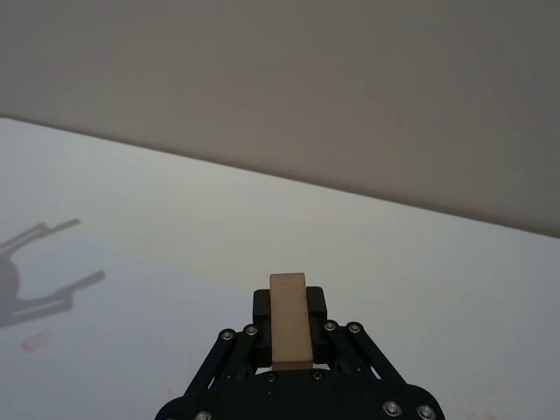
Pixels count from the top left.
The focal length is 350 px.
1. From this vantage point, how far off is point (456, 17)? [mm] A rough figure will do.
In camera coordinates, point (456, 17) has a depth of 238 mm.
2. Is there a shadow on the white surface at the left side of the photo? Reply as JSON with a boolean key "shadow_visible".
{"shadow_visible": true}
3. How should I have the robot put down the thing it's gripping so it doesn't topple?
Lower it gently, then release slowly.
4. What depth does the camera see point (318, 277) at? [mm] A rough figure will do.
The depth at point (318, 277) is 285 mm.
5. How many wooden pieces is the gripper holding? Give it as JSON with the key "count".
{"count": 1}
6. How far back from the lens is the spot seen at (289, 319)? [mm] A rough figure will do.
Seen from the camera, the spot seen at (289, 319) lies at a depth of 147 mm.
7. Looking at this photo, what's the depth of point (535, 145)? [mm] A rough figure will do.
The z-distance from the camera to point (535, 145) is 284 mm.
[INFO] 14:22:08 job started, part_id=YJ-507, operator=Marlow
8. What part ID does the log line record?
YJ-507
